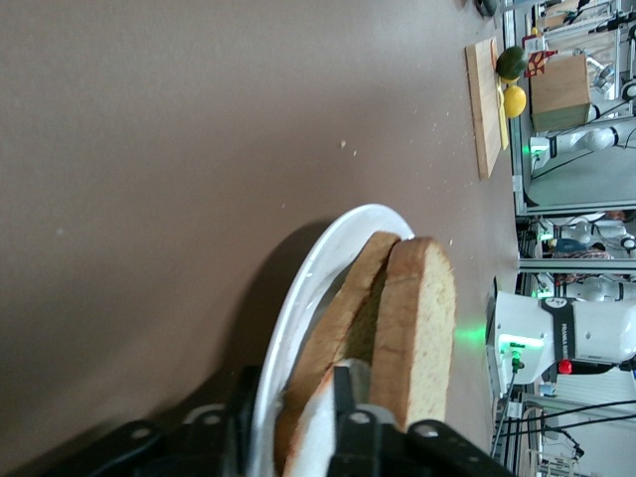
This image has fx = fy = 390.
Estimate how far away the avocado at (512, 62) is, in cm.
88.5
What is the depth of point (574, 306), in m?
0.75
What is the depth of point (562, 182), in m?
2.20
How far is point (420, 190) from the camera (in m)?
0.40
